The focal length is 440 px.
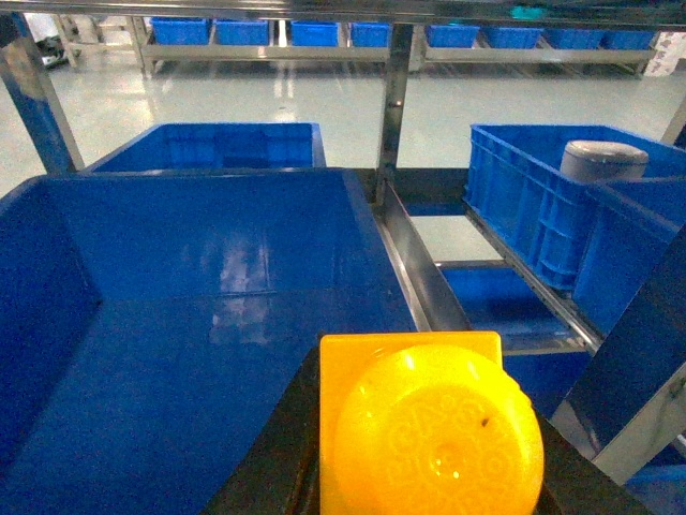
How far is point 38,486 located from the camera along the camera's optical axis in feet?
1.181

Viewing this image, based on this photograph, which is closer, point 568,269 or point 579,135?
point 568,269

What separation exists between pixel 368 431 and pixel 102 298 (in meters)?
0.587

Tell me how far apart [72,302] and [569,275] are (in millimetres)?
646

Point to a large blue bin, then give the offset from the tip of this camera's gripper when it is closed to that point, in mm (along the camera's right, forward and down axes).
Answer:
[194, 323], offset (-199, 426, 45)

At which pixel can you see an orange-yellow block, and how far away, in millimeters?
[429, 440], 61 millimeters

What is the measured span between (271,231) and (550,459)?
0.492 metres

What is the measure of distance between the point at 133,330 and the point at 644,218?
1.928 ft

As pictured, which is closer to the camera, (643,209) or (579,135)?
(643,209)

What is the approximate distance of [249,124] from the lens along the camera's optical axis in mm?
900

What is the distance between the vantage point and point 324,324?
0.530 m

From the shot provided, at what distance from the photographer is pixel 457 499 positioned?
0.066m

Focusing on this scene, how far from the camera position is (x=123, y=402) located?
430mm

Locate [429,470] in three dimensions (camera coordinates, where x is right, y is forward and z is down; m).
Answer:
(0.011, 0.063, 0.029)

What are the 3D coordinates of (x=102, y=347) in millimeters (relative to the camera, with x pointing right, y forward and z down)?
(-282, 491, 90)

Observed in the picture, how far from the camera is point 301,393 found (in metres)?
0.075

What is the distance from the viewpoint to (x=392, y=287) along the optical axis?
318 millimetres

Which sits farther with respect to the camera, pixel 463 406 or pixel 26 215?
pixel 26 215

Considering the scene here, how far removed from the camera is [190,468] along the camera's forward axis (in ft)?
1.239
